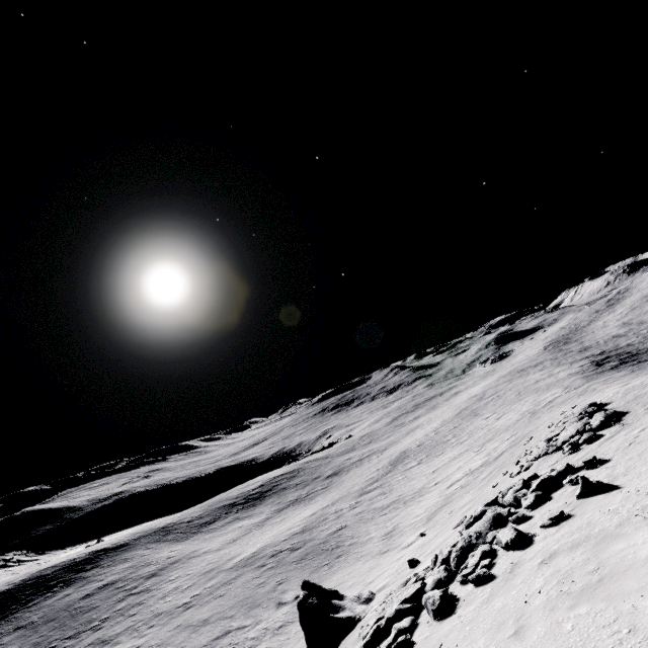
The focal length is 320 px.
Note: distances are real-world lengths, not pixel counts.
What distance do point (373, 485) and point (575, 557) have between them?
112 ft

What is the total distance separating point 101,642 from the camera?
26.0 m

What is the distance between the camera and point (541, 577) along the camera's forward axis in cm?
692

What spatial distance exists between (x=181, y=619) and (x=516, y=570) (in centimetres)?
2696

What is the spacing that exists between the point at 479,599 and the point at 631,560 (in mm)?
3715

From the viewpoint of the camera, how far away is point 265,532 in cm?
3866

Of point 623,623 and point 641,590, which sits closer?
point 623,623

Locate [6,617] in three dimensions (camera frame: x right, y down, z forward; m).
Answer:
(-37.69, 34.80, 38.47)

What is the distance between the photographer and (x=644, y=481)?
830 cm

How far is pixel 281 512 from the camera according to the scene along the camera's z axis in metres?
46.9

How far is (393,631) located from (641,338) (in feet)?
222

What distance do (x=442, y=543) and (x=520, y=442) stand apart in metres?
13.3

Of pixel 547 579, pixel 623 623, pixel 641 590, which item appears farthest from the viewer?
pixel 547 579

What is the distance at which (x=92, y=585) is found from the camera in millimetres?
39719

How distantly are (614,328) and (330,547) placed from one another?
8904 cm

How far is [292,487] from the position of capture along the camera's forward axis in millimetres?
59406

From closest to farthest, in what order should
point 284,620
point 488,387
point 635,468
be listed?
point 635,468, point 284,620, point 488,387

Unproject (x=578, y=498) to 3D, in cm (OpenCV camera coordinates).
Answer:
(753, 517, 959)

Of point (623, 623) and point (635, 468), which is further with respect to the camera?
point (635, 468)

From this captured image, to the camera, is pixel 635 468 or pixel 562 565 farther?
pixel 635 468

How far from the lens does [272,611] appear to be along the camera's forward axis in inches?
788

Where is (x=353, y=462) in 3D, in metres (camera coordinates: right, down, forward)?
(5.64, 26.10, 61.19)

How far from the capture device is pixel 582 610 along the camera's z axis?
526 centimetres
